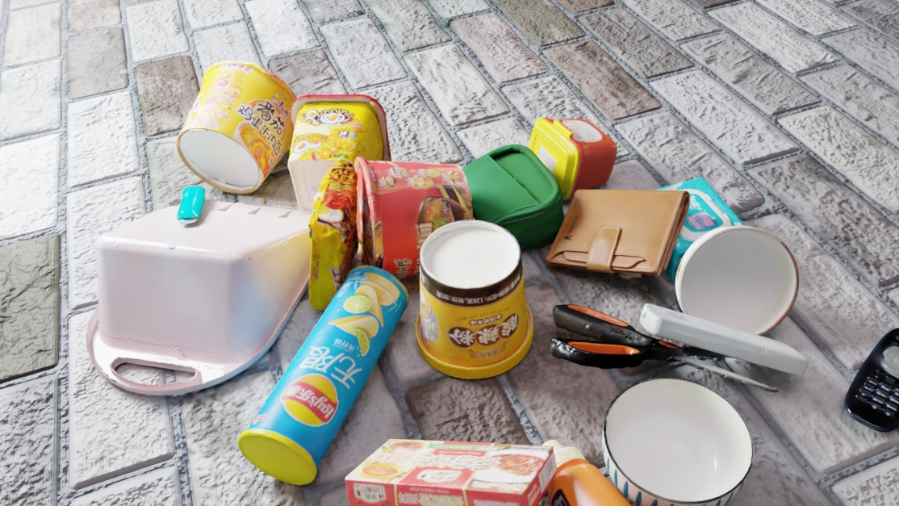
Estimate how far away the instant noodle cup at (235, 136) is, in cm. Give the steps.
Edge pixels: (263, 67), (211, 185)
Real size ≈ 15.9 cm
Size in the image = √((263 − 211)² + (185 − 67)²) = 129 px
Focal length ≈ 740 px
Distance = focal length × real size / size in the image = 740 × 15.9 / 129 = 91.2 cm
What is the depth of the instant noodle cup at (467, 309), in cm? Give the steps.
Edge pixels: (474, 220), (474, 379)
Real size ≈ 15.2 cm
Size in the image = 379 − 220 = 159 px
Distance = focal length × real size / size in the image = 740 × 15.2 / 159 = 70.7 cm
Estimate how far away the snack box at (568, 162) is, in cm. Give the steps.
Edge pixels: (528, 147), (616, 148)
Real size ≈ 10.7 cm
Size in the image = √((616 − 528)² + (148 − 147)²) = 88 px
Distance = focal length × real size / size in the image = 740 × 10.7 / 88 = 90.0 cm
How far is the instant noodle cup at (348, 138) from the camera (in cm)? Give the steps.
Edge pixels: (309, 94), (309, 211)
Real size ≈ 13.8 cm
Size in the image = 211 − 94 = 117 px
Distance = focal length × real size / size in the image = 740 × 13.8 / 117 = 87.3 cm
